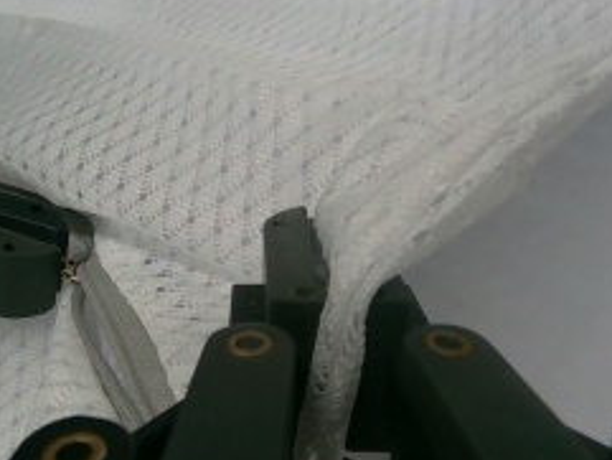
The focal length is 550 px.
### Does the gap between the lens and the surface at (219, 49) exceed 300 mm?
No

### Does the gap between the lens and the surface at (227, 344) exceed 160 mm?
No

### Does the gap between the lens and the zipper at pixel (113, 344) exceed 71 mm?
Yes

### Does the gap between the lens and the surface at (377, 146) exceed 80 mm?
Yes

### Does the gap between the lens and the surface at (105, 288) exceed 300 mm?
No

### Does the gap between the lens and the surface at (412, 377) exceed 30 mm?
Yes

